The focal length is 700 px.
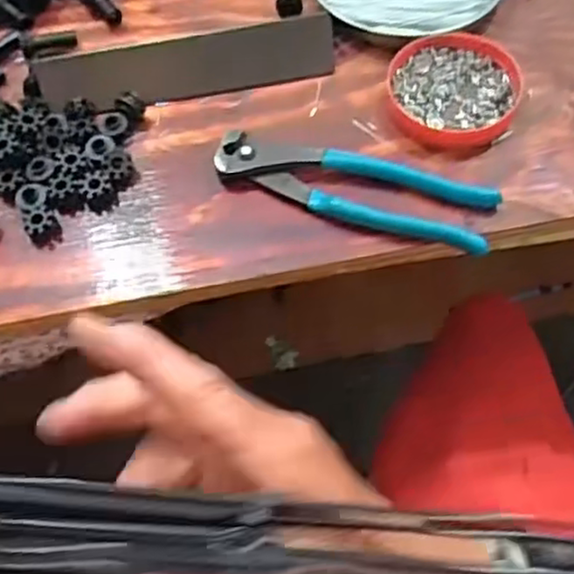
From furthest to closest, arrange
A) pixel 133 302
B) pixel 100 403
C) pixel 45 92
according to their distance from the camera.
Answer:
pixel 45 92, pixel 133 302, pixel 100 403

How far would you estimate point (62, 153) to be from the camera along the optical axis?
0.426m

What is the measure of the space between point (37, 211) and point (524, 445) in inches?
15.09

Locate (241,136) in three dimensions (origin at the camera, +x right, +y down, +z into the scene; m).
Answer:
(-0.028, -0.092, 0.422)

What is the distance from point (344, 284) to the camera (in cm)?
121.4

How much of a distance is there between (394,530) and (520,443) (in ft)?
1.024

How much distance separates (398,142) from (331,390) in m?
0.846

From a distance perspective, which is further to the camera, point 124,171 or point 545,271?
point 545,271

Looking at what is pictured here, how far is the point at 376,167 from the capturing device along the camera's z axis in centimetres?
41.0

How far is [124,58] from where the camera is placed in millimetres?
457

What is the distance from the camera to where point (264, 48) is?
0.465 meters

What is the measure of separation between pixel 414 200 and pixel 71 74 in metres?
0.237

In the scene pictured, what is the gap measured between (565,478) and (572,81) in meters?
0.276

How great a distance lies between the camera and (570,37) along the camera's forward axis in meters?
0.466

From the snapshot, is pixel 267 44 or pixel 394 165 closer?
pixel 394 165

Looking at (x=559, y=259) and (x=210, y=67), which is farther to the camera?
(x=559, y=259)

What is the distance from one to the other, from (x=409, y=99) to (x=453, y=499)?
28.2cm

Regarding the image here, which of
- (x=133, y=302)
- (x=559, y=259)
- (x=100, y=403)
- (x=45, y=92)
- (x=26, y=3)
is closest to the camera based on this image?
(x=100, y=403)

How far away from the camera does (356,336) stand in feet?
4.022

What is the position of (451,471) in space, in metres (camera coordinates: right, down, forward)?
(0.121, 0.135, 0.517)

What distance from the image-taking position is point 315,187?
41.5 cm

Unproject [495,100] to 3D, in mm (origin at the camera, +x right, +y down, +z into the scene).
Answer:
(130, -117, 434)

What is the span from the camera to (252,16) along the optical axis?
19.46 inches
